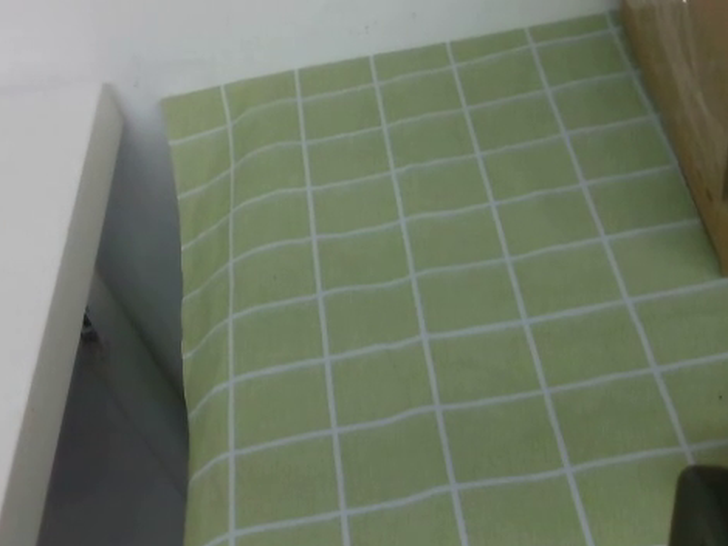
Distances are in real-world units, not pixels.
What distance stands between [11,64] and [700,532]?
60.5cm

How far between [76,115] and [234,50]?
0.109 m

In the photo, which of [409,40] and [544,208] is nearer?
[544,208]

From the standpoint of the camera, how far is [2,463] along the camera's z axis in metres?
0.424

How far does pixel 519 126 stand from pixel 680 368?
0.193m

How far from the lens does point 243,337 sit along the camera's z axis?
483 millimetres

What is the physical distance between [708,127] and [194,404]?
0.281 m

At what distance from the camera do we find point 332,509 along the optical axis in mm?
407

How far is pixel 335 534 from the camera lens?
0.399m

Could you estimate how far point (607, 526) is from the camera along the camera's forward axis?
0.379 m

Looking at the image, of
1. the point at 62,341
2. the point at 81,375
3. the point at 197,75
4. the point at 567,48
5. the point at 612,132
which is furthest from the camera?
the point at 81,375

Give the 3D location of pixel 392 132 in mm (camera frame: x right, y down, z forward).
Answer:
(17, -86, 571)

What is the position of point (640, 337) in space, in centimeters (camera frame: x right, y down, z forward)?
(13.0, 3.1, 43.8)

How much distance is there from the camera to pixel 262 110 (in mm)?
610

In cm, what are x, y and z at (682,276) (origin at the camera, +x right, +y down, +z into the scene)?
(15.6, 0.2, 45.8)

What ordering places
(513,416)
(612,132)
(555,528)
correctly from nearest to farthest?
(555,528)
(513,416)
(612,132)

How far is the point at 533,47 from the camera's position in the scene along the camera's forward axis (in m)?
0.602

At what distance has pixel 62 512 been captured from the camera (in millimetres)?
1057

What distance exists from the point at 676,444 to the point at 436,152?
9.08 inches

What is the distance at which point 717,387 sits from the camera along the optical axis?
1.353 ft

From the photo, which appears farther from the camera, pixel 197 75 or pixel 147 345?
pixel 147 345

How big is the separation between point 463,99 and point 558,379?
0.719ft

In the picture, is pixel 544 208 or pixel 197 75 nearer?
pixel 544 208
